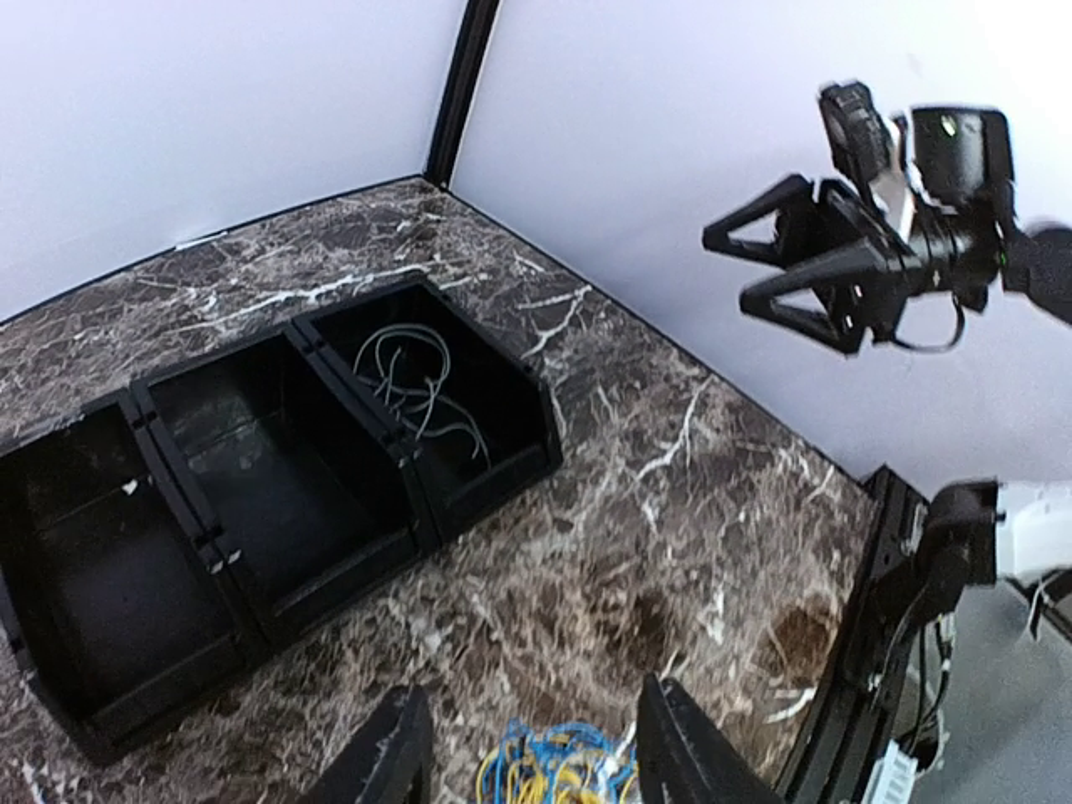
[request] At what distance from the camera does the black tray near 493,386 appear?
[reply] 42.4 centimeters.
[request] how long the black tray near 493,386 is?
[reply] 18.2 centimeters.
